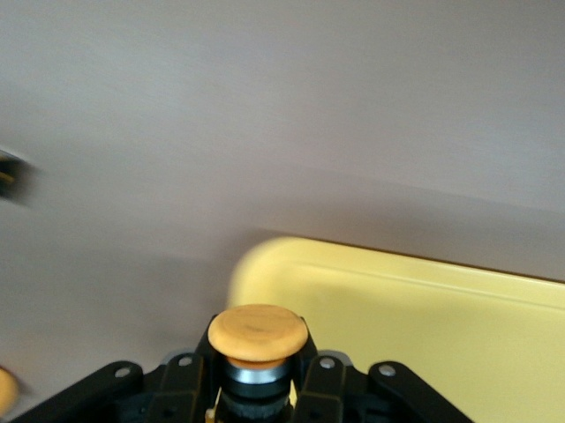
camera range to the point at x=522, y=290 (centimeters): 19.8
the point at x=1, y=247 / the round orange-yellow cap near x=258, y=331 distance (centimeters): 21.5
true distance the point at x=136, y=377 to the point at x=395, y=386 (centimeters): 8.4
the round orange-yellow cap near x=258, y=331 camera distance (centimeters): 13.0
